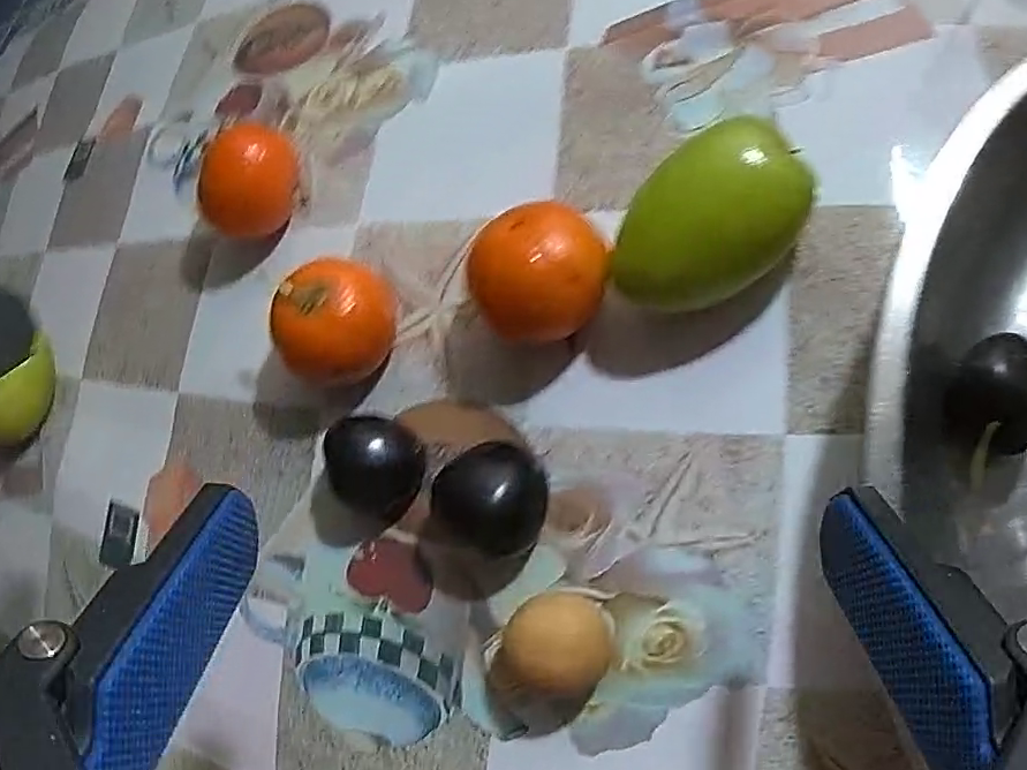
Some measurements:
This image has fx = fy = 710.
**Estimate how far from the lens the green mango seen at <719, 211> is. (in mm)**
155 mm

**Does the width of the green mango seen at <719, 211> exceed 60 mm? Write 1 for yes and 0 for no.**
0

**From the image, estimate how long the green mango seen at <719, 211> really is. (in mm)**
53 mm

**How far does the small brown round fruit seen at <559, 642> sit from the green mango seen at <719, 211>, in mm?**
103 mm

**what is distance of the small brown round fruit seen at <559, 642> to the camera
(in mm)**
144 mm

